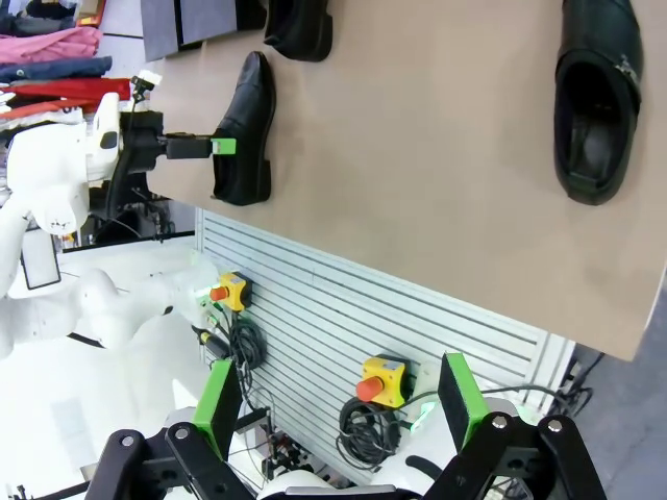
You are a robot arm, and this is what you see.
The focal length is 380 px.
Seen from the camera, pixel (323, 228) lies at a depth of fifty-nine centimetres.
The distance separating pixel (249, 97) and pixel (505, 64) is roughly forty-one centimetres.
Of pixel (443, 275) and pixel (93, 433), the one in front from the camera's view is pixel (443, 275).
Out of pixel (124, 260) and pixel (249, 97), closest to the camera is pixel (249, 97).
The depth of pixel (505, 64) is thirty-six centimetres.
Looking through the camera, pixel (388, 403) is about sixty-seven centimetres away.
The real-world distance between pixel (124, 260) and pixel (443, 275) is approximately one hundred thirteen centimetres.
